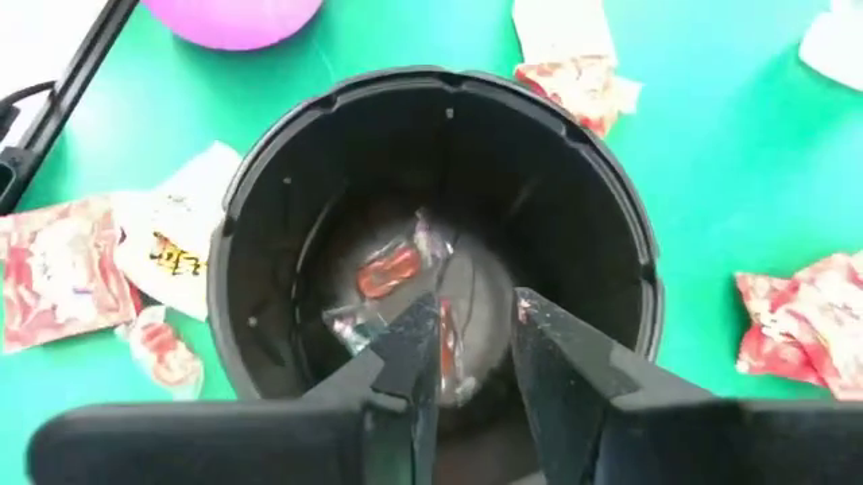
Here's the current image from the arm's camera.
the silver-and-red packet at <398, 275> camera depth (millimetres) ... 293
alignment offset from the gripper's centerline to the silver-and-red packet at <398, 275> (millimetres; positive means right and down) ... -33, 69
